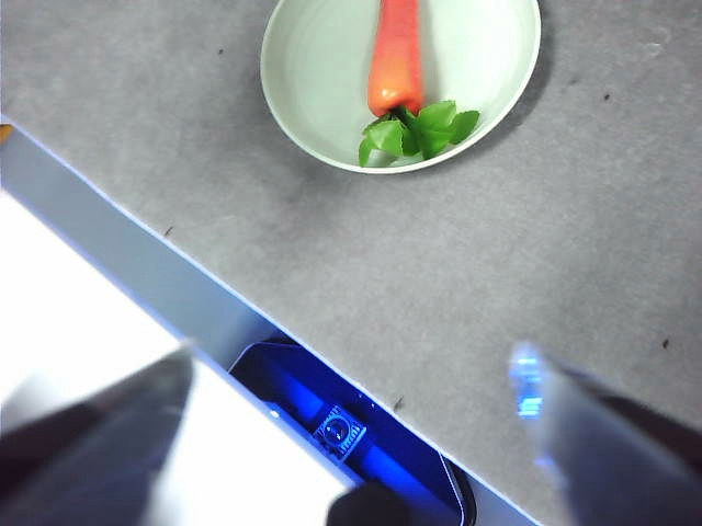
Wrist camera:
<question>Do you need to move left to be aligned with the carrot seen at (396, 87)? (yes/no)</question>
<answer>no</answer>
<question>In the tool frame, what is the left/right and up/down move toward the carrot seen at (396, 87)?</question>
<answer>right by 0.025 m and up by 0.062 m</answer>
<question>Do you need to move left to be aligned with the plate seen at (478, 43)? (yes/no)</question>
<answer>no</answer>
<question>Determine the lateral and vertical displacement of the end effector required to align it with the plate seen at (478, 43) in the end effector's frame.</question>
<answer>right by 0.088 m and up by 0.090 m</answer>
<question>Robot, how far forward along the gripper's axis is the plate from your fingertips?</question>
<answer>0.284 m</answer>
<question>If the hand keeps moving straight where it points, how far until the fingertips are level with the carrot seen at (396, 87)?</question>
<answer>0.235 m</answer>
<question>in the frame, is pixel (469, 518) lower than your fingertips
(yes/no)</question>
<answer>yes</answer>
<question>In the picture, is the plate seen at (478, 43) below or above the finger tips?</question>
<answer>above</answer>
